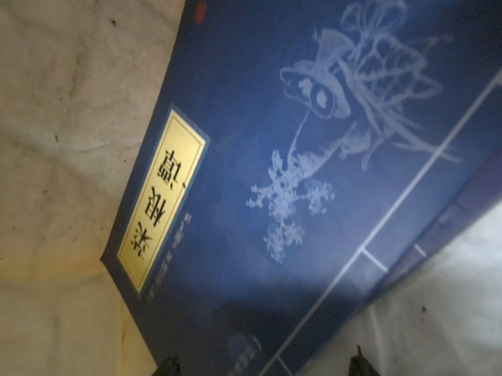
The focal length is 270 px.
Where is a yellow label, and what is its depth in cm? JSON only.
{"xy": [179, 150], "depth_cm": 12.9}
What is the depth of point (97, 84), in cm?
12.7
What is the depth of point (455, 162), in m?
0.07
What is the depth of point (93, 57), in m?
0.12
